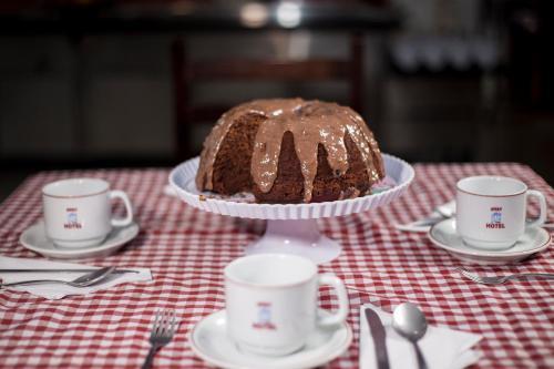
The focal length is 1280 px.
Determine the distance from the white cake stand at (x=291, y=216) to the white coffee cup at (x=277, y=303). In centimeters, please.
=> ~26.3cm
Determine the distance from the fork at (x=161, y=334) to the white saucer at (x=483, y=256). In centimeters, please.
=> ~39.6cm
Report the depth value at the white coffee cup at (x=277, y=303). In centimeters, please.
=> ~118.2cm
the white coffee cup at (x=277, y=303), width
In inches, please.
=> ~3.7in
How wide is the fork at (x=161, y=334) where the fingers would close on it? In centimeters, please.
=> ~2.2cm
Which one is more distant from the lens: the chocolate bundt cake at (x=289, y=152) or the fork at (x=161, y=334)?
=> the chocolate bundt cake
